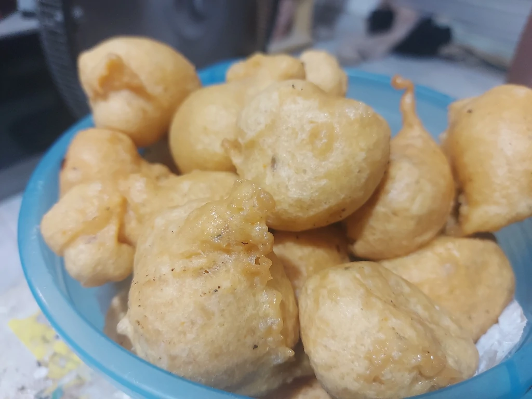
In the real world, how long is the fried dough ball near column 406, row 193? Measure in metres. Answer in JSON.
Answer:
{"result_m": 0.064}
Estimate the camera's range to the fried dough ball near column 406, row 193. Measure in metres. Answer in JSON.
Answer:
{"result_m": 0.215}
